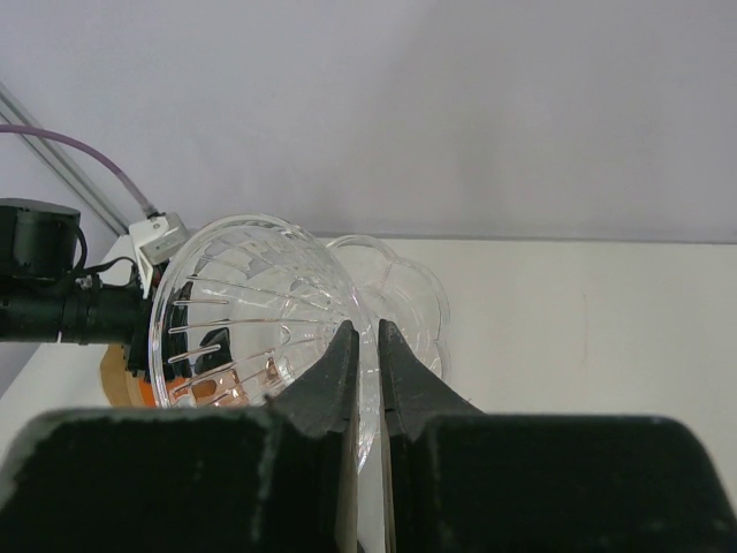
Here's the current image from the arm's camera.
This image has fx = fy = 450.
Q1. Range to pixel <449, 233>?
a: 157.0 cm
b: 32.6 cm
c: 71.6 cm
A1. c: 71.6 cm

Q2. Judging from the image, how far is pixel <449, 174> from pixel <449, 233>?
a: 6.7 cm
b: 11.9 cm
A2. b: 11.9 cm

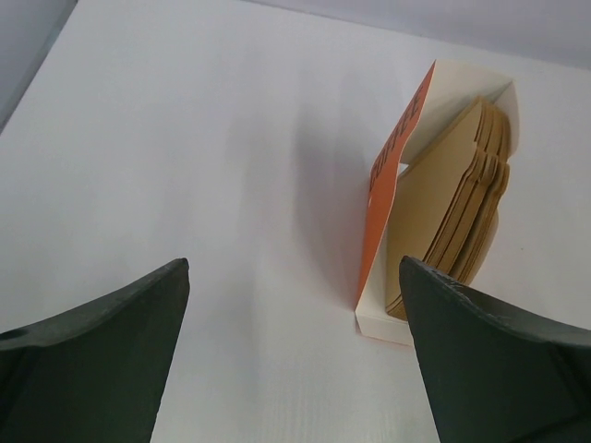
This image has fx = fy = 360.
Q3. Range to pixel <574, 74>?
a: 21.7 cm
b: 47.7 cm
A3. b: 47.7 cm

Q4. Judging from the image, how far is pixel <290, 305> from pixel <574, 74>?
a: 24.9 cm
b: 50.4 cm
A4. b: 50.4 cm

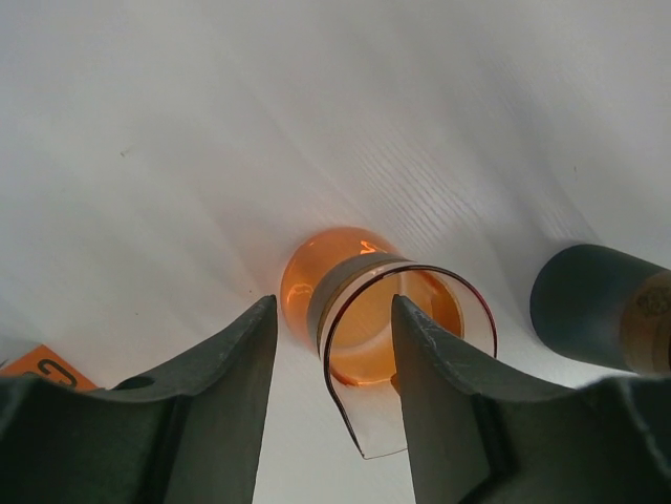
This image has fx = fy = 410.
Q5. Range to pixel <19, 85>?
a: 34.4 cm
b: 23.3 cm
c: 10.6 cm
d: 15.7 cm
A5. b: 23.3 cm

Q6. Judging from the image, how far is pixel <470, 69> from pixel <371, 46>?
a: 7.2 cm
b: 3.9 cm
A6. a: 7.2 cm

